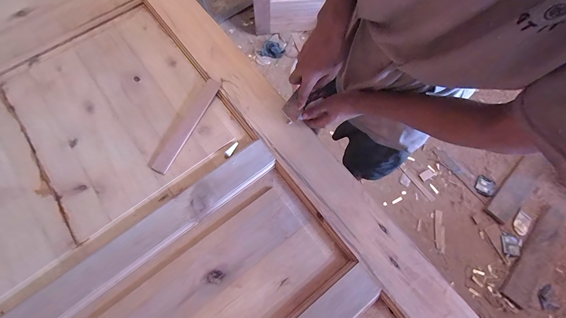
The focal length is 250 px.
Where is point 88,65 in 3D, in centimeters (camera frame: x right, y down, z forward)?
(-46.3, -22.3, 59.6)

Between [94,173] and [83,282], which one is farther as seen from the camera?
[94,173]

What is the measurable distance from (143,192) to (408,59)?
0.513 metres

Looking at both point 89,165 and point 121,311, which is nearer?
point 121,311

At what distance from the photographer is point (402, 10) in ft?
0.946

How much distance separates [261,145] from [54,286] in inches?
17.46

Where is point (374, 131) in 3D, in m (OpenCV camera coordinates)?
(0.193, -0.059, 0.530)

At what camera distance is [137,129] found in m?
0.547

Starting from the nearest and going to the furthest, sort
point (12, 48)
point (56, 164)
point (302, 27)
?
point (56, 164) < point (12, 48) < point (302, 27)

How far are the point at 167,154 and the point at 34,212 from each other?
0.892 ft

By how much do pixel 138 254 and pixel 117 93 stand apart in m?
0.367

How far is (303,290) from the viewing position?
448 mm

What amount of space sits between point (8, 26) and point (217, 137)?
628mm

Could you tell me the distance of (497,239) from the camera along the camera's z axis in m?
1.280

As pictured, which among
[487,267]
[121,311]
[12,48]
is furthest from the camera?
[487,267]

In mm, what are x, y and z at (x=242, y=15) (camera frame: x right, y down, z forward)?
(-280, -1000, 1740)

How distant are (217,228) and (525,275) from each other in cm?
154.2

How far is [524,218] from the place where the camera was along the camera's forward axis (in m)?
1.310

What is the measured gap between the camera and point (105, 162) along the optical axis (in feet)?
1.729

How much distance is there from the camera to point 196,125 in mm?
545

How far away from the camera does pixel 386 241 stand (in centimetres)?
46.4

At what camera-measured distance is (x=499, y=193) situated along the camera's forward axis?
4.438ft

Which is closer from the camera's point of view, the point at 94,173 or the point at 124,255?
the point at 124,255
